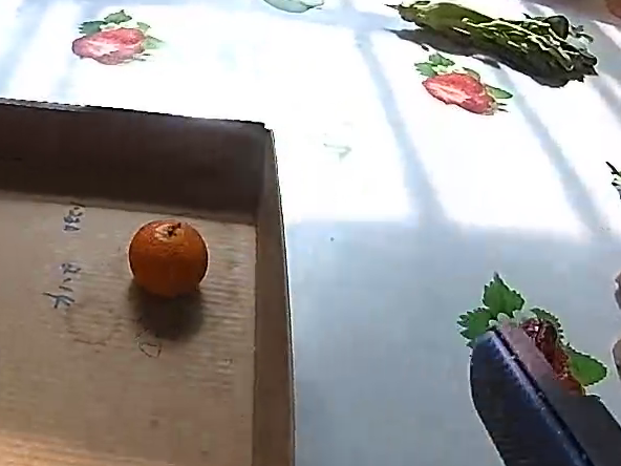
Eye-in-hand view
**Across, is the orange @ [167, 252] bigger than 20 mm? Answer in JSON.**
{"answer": true}

